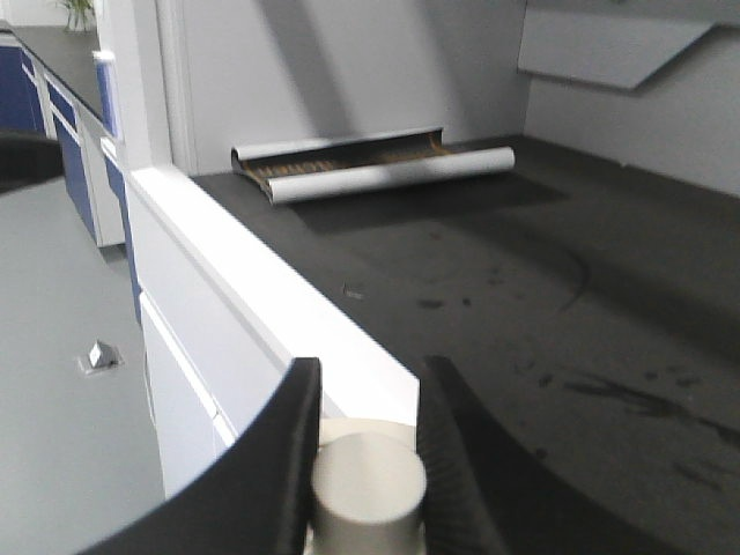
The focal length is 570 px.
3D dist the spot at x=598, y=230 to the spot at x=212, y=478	74 centimetres.
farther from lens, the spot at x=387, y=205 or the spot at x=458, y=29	The spot at x=458, y=29.
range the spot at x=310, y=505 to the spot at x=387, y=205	70 centimetres.
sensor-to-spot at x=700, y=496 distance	35 centimetres.
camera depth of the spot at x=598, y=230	74 centimetres.
